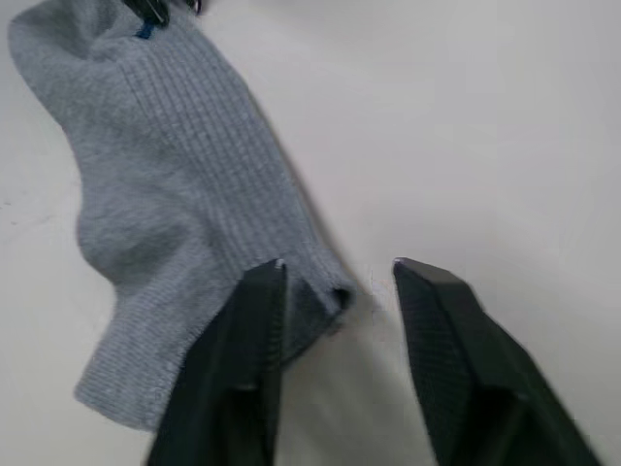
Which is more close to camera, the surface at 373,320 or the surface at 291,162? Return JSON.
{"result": "surface at 373,320"}

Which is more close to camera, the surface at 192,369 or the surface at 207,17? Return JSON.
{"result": "surface at 192,369"}

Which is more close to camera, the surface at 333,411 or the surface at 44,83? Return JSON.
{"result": "surface at 333,411"}

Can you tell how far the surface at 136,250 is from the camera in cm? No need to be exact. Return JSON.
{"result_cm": 11}

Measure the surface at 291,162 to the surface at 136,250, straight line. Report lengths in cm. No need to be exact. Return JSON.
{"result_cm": 6}

